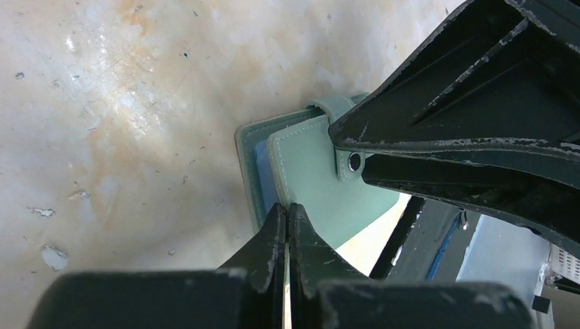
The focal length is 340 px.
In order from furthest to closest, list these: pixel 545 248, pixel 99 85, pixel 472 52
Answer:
pixel 545 248, pixel 472 52, pixel 99 85

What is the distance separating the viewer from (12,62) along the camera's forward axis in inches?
3.66

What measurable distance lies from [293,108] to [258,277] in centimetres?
11.2

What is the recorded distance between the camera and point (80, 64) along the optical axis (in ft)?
0.34

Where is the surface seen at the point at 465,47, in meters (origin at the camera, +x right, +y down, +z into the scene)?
(0.069, -0.046, 0.131)

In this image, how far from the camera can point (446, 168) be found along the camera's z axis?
0.15 m

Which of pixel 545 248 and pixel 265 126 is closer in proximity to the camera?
pixel 265 126

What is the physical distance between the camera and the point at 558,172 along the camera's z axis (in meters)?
0.10

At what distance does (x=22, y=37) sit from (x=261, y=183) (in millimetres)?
96

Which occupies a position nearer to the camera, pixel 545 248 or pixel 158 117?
pixel 158 117

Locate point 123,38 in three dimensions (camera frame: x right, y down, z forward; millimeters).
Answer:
(-56, -42, 112)

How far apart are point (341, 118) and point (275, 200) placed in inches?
1.87

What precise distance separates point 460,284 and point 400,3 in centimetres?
24.3

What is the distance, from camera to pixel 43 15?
97 mm

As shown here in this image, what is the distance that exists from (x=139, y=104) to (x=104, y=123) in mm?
13

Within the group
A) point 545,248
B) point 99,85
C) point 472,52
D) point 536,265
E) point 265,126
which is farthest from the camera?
point 545,248

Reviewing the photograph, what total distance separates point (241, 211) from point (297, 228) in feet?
0.16

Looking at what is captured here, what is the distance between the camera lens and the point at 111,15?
109mm

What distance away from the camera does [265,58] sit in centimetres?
15.5

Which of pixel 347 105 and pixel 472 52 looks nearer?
pixel 472 52

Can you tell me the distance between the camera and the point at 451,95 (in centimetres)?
12.2

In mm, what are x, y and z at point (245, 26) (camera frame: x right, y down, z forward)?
(-19, -60, 146)

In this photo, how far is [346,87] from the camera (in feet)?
0.65
